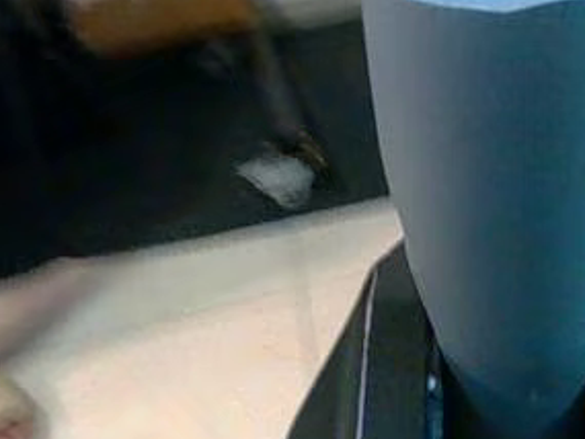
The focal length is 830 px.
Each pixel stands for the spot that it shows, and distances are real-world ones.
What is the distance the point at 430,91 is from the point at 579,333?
0.025m

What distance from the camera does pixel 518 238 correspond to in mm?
60

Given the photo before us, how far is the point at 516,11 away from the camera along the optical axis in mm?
51

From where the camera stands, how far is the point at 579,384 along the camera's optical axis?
7.3 cm

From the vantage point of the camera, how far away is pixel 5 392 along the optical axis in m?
1.179

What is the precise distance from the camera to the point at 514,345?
0.222 ft

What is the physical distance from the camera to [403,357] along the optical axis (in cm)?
7.1

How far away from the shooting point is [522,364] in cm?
6.9

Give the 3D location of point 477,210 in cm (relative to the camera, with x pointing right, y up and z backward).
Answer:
(1.4, 0.1, -6.0)

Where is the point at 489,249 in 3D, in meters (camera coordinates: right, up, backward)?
(0.015, -0.002, -0.061)

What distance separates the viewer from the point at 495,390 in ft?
0.239

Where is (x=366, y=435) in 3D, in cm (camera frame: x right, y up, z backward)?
(0.6, -1.7, -6.8)

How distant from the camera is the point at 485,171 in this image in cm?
5.8
